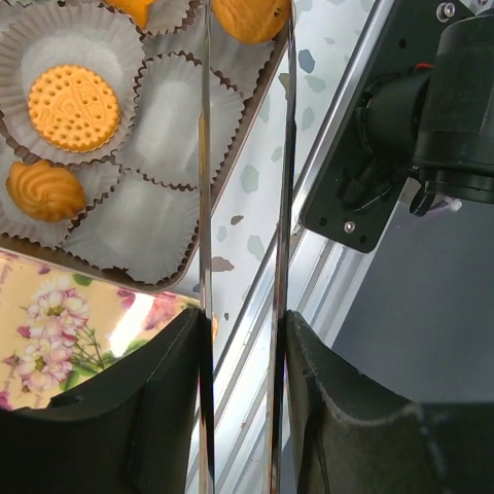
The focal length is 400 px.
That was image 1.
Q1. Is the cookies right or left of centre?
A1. Left.

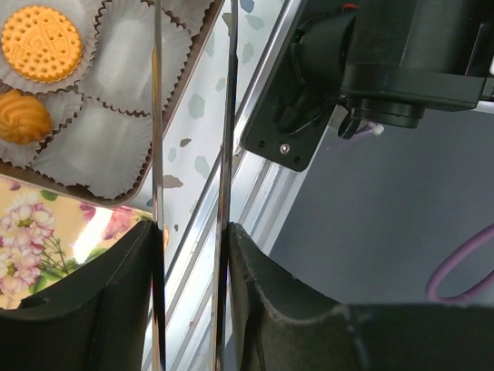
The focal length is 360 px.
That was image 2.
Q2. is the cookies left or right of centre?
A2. Left.

